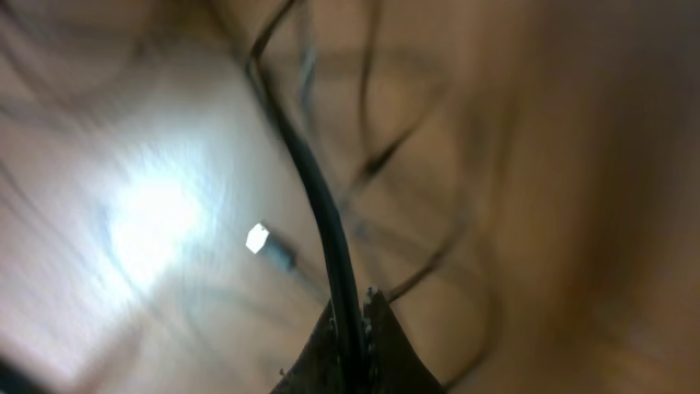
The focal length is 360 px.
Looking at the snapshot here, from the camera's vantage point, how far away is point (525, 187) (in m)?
0.311

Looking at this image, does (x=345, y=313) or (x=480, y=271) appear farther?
(x=480, y=271)

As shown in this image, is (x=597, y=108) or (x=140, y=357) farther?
(x=140, y=357)

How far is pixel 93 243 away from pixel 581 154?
1.399 feet

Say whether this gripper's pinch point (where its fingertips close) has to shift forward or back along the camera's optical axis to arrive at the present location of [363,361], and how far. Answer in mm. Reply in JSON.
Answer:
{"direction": "back", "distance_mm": 30}

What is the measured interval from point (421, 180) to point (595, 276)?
7.76 inches

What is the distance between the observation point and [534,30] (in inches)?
11.11

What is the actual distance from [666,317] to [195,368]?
0.461 metres

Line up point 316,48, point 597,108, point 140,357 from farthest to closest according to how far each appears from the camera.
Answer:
1. point 140,357
2. point 597,108
3. point 316,48

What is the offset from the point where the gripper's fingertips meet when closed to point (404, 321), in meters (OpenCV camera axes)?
(0.054, 0.083, 0.237)

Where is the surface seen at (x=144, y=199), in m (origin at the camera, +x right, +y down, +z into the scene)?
(-0.168, 0.003, 0.293)

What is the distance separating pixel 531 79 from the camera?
0.953 feet

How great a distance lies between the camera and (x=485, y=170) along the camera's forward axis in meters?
0.305

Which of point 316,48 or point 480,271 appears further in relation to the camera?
point 480,271

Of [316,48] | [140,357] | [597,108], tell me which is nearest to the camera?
[316,48]

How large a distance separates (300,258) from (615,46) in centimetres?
31.7

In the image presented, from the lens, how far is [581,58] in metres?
0.289

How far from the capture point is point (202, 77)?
275 millimetres

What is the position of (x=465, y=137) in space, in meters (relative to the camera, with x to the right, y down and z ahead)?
(0.100, -0.049, 0.298)

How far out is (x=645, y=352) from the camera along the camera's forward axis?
357mm

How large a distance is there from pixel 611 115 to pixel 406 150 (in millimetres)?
180

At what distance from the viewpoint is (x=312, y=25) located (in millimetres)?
272

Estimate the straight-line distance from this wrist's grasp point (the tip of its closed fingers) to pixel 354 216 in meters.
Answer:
0.213

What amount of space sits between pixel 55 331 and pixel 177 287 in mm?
117

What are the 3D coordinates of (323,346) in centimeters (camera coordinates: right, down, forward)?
(-0.5, 3.0, 6.9)

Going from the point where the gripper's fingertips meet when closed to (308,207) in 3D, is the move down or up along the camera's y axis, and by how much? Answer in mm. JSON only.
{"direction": "up", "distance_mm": 25}

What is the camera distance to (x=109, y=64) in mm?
269
